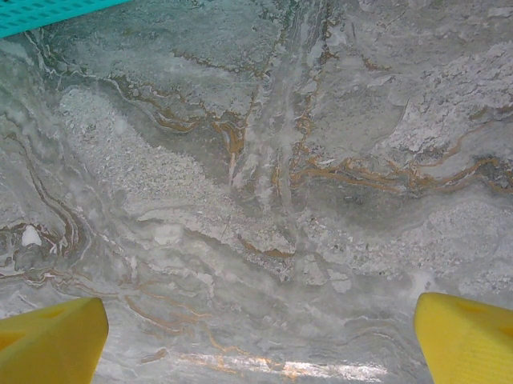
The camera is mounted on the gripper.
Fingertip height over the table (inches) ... 4
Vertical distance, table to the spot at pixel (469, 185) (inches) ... 0
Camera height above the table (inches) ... 8
